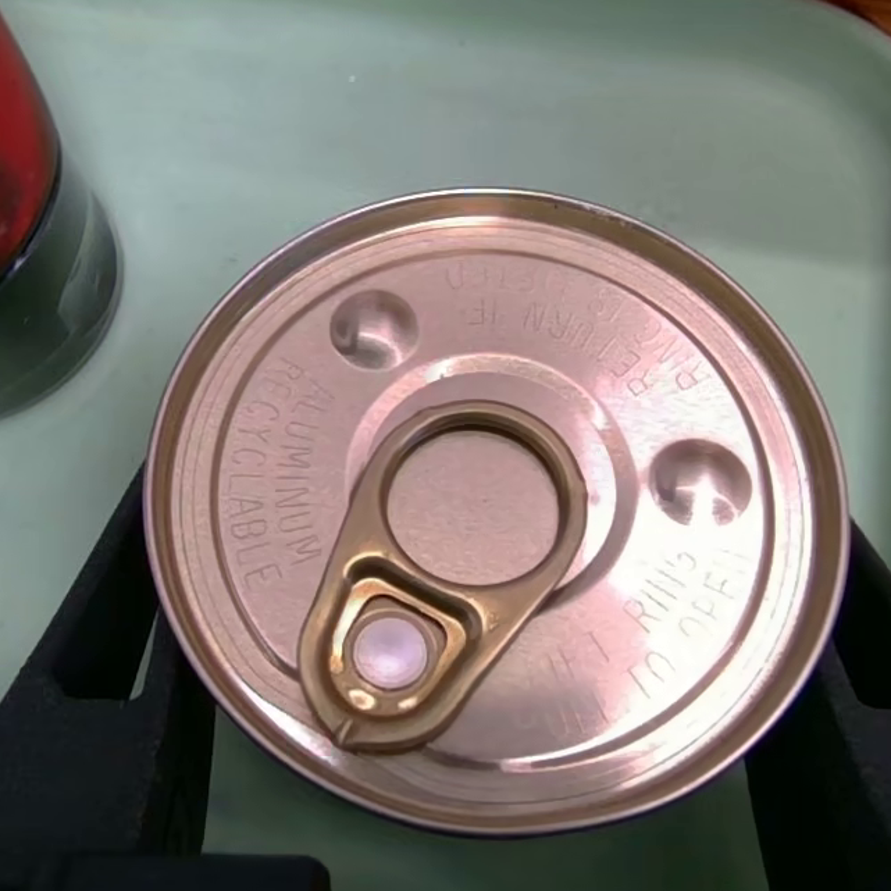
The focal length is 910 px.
1. Depth to the small tin can at (x=502, y=523), please. (Unit: centimetres) Reply in plain English.
8.5 cm from the camera.
2. Before I pick it up, is the small tin can at (x=502, y=523) wider than 20 cm? Answer yes or no.
no
